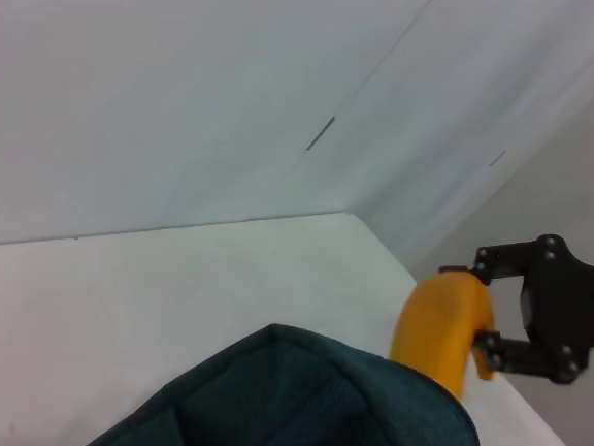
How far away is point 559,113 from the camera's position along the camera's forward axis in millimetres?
1244

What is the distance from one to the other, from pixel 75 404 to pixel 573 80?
1005 millimetres

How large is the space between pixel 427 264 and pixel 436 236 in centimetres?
13.4

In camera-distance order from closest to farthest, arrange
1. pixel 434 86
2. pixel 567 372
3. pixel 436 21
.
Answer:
pixel 567 372, pixel 436 21, pixel 434 86

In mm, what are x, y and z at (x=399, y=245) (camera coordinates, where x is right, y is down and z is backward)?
(210, 46, -1297)

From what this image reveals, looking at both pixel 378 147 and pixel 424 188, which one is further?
pixel 424 188

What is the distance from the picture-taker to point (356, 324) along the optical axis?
0.677 metres

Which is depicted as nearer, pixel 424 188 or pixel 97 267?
pixel 97 267

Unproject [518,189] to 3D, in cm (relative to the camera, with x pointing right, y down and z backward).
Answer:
(50.9, -7.7, -147.5)

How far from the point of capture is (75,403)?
0.379 metres

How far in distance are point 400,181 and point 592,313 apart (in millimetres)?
523

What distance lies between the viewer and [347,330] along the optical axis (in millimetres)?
654

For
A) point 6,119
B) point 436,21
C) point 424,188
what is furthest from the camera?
point 424,188

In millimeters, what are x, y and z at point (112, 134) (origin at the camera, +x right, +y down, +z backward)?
(-119, -57, -404)

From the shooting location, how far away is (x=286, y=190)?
668 millimetres

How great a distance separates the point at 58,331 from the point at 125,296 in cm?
7.1

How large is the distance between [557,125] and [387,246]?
459mm

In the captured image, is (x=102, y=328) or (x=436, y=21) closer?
(x=102, y=328)

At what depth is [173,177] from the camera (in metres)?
0.497

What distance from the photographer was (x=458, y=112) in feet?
2.685

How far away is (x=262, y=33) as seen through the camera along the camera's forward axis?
1.371 ft

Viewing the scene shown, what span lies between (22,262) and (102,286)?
0.196 feet

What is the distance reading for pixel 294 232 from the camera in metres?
0.734
